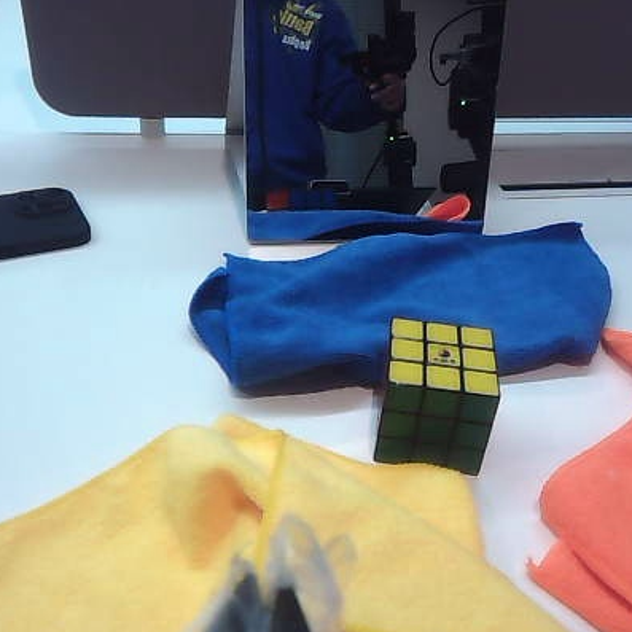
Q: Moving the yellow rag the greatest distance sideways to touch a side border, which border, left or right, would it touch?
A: right
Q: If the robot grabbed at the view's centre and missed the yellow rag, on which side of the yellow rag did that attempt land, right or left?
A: right
